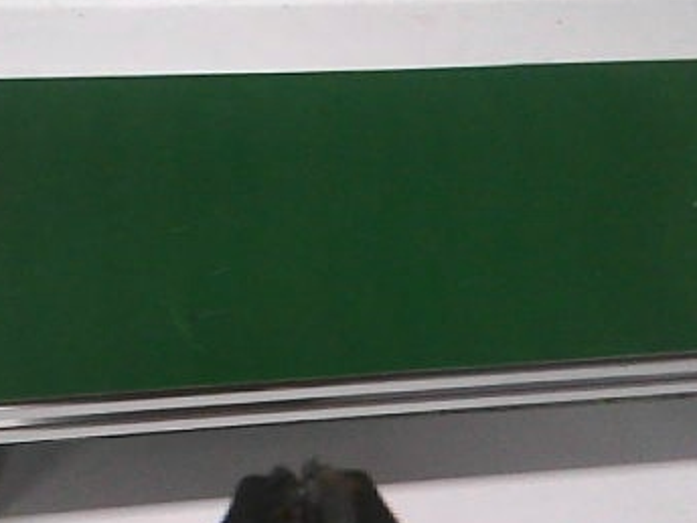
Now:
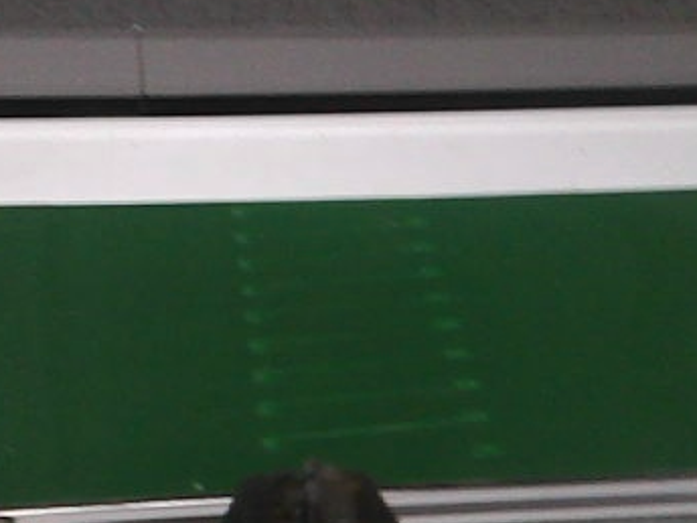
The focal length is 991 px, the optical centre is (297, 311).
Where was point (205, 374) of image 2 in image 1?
[151, 261]
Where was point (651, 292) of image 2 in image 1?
[624, 171]
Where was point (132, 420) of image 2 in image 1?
[72, 312]
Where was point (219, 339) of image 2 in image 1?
[166, 224]
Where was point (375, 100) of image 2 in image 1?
out of view
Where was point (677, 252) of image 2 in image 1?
[654, 127]
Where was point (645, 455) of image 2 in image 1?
[612, 341]
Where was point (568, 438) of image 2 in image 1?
[532, 326]
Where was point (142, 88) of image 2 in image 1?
out of view
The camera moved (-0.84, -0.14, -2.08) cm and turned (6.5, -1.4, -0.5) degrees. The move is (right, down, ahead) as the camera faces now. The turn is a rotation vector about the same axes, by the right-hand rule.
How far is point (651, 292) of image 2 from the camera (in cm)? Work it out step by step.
Match in image 1: (624, 171)
Lens distortion: small
Corrected for the turn = (624, 171) rotated by (-6.5, 1.4, 0.5) degrees = (649, 287)
Shift in y = 287 - 292 = -5 px, too small to triangulate
Estimated depth ~ 39.8 cm
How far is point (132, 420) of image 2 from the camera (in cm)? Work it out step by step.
Match in image 1: (72, 312)
Lens distortion: small
Corrected for the turn = (72, 312) rotated by (-6.5, 1.4, 0.5) degrees = (95, 423)
Shift in x = 95 - 132 = -37 px
Pixels from centre = 95 - 297 = -202 px
Depth = (focal length * move right - pixels from centre * move ahead) / shift = (991 * (-0.84) - (-202) * (-2.08)) / (-37) = (-832.44 - 420.16) / (-37) = -1252.6 / (-37) = 33.9 cm
